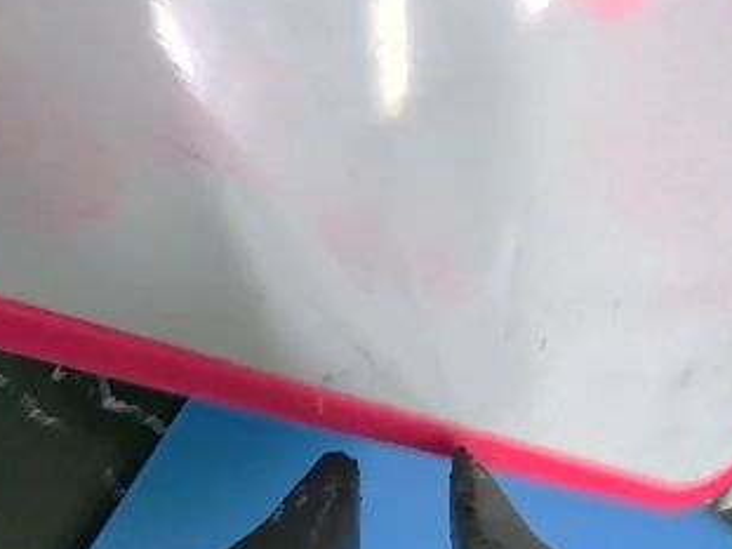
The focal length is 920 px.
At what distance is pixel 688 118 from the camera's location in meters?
0.182

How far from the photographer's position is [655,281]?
186mm

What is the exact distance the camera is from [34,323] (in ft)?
0.516

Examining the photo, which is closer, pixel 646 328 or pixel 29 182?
pixel 29 182

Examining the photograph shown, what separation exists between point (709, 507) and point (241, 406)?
11.2 centimetres

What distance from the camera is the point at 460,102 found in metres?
0.170

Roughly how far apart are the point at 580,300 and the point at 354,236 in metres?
0.048

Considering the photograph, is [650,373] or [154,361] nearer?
[154,361]

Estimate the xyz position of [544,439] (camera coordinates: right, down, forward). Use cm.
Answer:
(3.7, 3.4, 18.7)

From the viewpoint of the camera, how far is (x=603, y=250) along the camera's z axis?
18.2 cm

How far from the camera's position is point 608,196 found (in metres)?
0.181

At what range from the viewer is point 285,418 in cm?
17.2

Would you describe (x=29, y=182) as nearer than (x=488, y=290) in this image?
Yes

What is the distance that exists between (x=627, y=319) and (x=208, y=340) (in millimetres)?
84

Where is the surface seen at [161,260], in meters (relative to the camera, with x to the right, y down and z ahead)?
(-0.035, -0.002, 0.161)

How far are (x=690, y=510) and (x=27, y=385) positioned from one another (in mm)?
144

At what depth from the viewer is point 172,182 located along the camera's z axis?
159 millimetres

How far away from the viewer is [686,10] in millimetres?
178

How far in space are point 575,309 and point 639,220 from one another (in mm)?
22

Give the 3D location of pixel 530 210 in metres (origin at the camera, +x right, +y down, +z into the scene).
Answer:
(0.032, -0.012, 0.177)

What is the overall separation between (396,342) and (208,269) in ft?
0.125
